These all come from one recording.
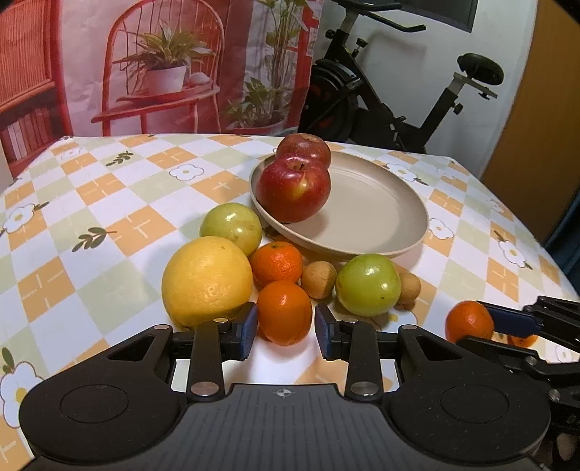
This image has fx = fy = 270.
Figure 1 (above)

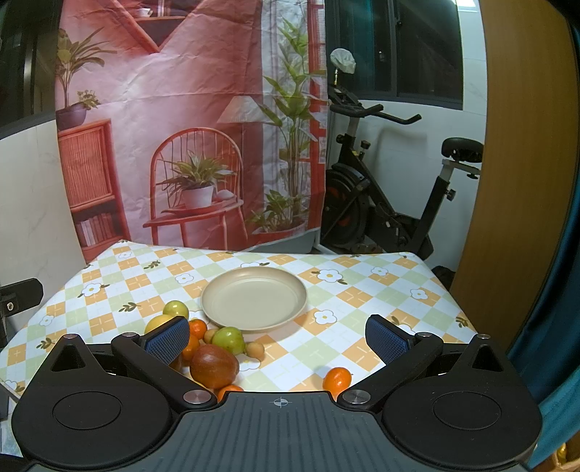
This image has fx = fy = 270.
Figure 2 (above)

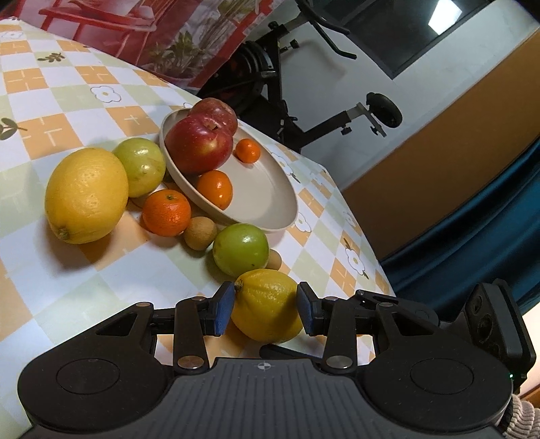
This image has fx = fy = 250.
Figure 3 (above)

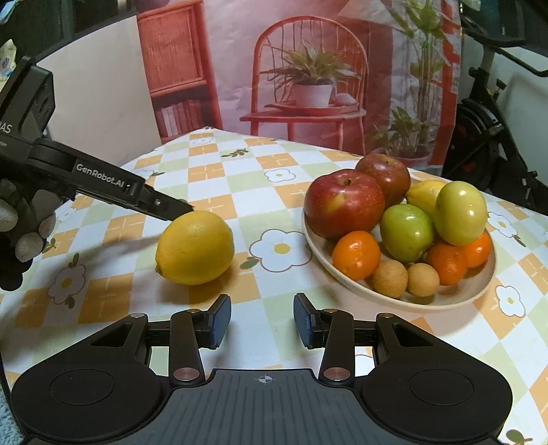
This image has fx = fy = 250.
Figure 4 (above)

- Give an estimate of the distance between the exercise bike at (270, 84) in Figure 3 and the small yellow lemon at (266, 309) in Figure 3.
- About 49.4 inches
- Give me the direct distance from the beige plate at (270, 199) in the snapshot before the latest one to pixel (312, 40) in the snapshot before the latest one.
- About 55.4 inches
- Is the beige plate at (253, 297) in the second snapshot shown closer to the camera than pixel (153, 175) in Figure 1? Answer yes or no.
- No
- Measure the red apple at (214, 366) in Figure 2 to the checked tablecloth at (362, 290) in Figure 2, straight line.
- About 13.4 inches
